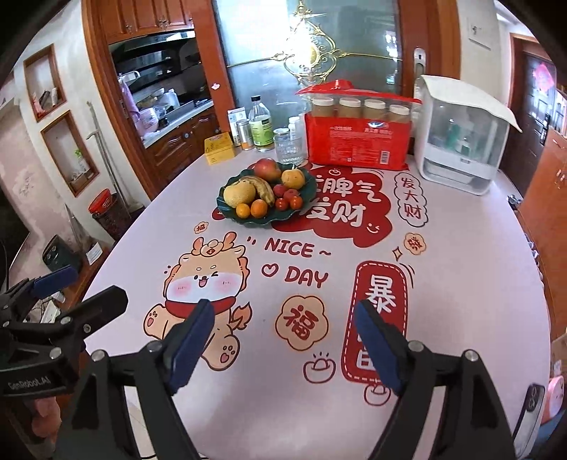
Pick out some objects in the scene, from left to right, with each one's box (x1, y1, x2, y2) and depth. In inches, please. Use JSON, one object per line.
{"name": "yellow box", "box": [204, 133, 235, 165], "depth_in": 26.7}
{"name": "dark green plate", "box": [217, 163, 317, 227], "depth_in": 19.2}
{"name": "yellow pear", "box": [223, 182, 256, 208], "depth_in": 18.1}
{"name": "orange tangerine", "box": [235, 203, 251, 219], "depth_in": 17.9}
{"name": "yellow banana", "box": [239, 176, 275, 207], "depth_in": 19.0}
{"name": "green labeled bottle", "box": [249, 96, 274, 152], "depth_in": 24.5}
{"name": "orange tangerine", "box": [250, 199, 268, 219], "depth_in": 17.7}
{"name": "red apple", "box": [253, 158, 282, 182], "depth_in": 20.2}
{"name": "red apple", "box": [273, 184, 288, 198], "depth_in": 19.0}
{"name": "clear drinking glass", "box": [274, 133, 306, 166], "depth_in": 22.8}
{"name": "red tomato", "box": [275, 198, 289, 211], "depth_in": 18.3}
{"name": "yellow pear", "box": [281, 169, 306, 190], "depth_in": 19.0}
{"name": "red tomato", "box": [290, 196, 303, 210], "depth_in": 17.8}
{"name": "red paper cup package", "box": [297, 80, 421, 171], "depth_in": 18.7}

